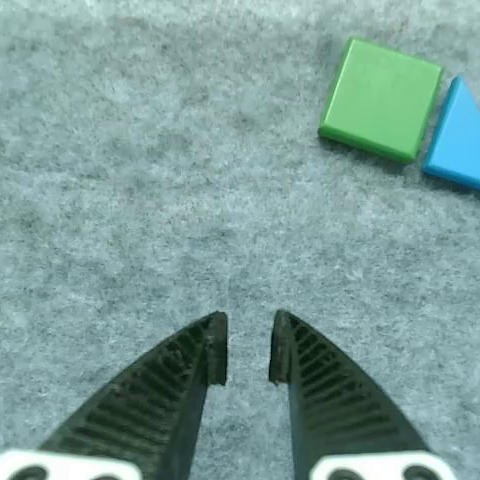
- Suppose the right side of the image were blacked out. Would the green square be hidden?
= yes
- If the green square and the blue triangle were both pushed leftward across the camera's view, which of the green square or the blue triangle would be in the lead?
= the green square
